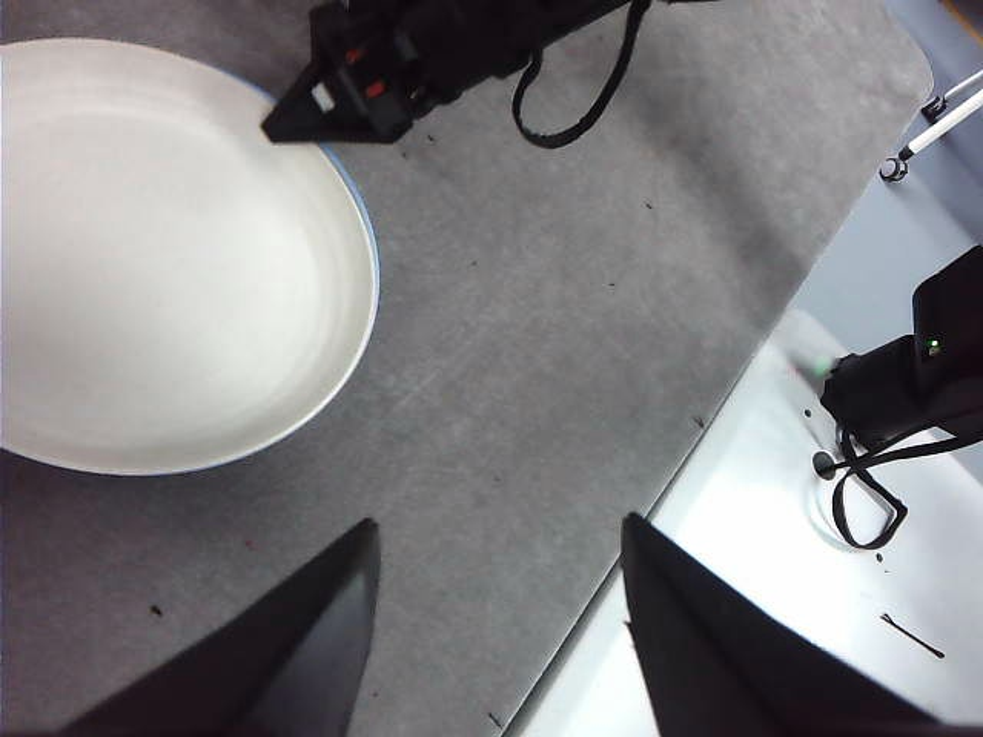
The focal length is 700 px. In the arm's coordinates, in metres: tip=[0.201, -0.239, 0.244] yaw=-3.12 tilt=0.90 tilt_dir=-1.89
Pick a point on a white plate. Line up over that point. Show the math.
White plate: pixel (155, 277)
Spot straight below the gripper: (316, 652)
Gap right in the picture ≈ -0.092 m
Gap up in the picture ≈ 0.148 m
Picture right, in the arm's axes = (cos(yaw), sin(yaw)) = (cos(-3.12), sin(-3.12)) = (-1.000, -0.022)
Picture up, in the arm's axes = (-sin(yaw), cos(yaw)) = (0.022, -1.000)
Move = gap right · picture right + gap up · picture up = -0.092 · (-1.000, -0.022) + 0.148 · (0.022, -1.000) = (0.095, -0.146) m
New position = tip + move = (0.201, -0.239) + (0.095, -0.146) = (0.296, -0.385) m
Length of the move = √(0.095² + (-0.146)²) = 0.174 m
Already lined up (within 0.02 m)? 0.174 ≥ 0.02, so no
